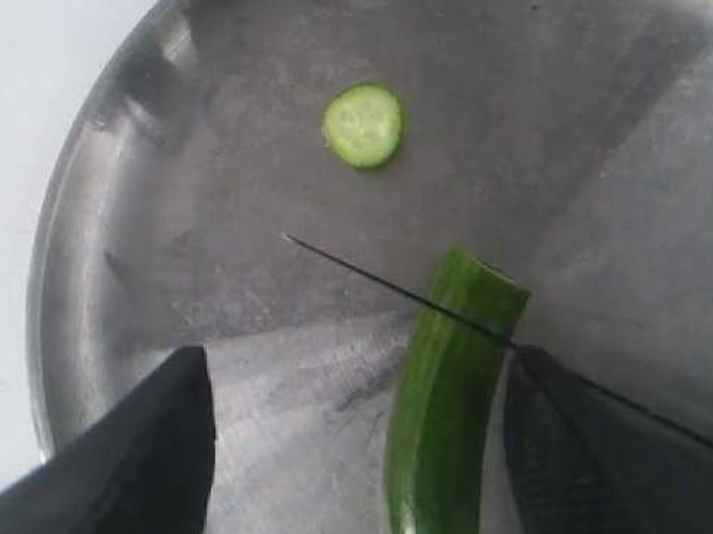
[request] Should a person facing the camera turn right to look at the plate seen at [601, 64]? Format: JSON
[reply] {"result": "no"}
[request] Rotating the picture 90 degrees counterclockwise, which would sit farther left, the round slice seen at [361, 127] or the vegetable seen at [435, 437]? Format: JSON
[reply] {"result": "the round slice"}
